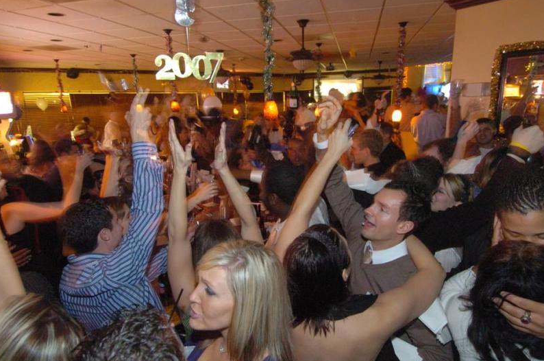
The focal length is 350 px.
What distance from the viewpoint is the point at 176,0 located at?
2827 millimetres

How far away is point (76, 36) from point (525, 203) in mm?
6821

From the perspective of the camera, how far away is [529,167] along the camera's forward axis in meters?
1.60

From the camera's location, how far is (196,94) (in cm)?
1379

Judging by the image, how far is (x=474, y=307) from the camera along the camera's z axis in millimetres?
1090

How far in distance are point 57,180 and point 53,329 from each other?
290cm

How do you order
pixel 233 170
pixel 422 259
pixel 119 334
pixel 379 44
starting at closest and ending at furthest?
1. pixel 119 334
2. pixel 422 259
3. pixel 233 170
4. pixel 379 44

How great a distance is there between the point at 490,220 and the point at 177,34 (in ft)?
19.0

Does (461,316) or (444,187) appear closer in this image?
(461,316)

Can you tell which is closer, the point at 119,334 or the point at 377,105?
the point at 119,334

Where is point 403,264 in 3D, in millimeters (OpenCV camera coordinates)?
(617, 393, 1614)

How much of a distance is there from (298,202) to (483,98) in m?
4.17

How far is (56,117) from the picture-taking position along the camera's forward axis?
11.7 meters

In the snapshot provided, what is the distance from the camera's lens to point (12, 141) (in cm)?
870

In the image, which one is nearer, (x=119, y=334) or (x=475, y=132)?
(x=119, y=334)

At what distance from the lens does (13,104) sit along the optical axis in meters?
8.06

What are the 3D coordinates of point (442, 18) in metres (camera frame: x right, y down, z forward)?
(2.75, -2.59, 5.58)

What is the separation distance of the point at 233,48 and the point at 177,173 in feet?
22.8

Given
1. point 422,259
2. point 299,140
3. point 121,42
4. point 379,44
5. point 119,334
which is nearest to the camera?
point 119,334

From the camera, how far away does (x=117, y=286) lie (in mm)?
1539

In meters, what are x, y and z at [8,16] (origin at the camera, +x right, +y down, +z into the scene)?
(-3.42, -2.13, 4.50)

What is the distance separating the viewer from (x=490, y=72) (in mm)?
4411

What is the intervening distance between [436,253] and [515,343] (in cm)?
105
